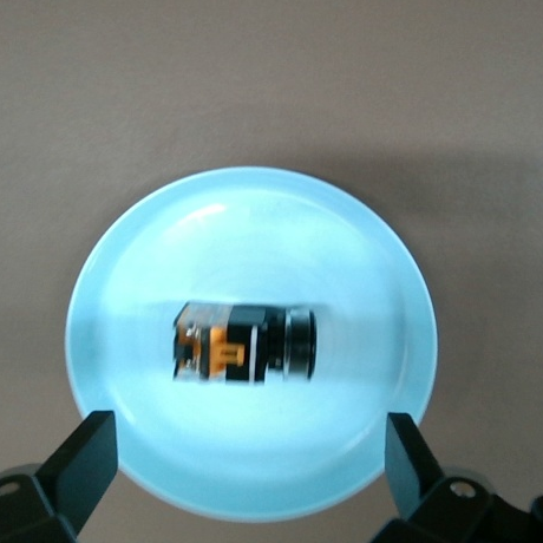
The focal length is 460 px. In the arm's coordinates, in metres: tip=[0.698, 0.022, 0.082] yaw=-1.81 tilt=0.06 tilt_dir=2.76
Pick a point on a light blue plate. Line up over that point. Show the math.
Light blue plate: pixel (277, 449)
Going straight down, the gripper lands at: (258, 383)
Offset right in the image ≈ 0.007 m
Offset up in the image ≈ -0.052 m
Image right, in the arm's axes = (cos(yaw), sin(yaw)) = (cos(-1.81), sin(-1.81)) = (-0.237, -0.972)
Image up, in the arm's axes = (-sin(yaw), cos(yaw)) = (0.972, -0.237)
Move = offset right × image right + offset up × image up = 0.007 × (-0.237, -0.972) + (-0.052) × (0.972, -0.237) = (-0.052, 0.006) m
Goal = tip + move = (0.698, 0.022) + (-0.052, 0.006) = (0.646, 0.028) m
Distance to move = √((-0.052)² + 0.006²) = 0.052 m
Lined up to begin with (within 0.02 m)? 0.052 ≥ 0.02, so no
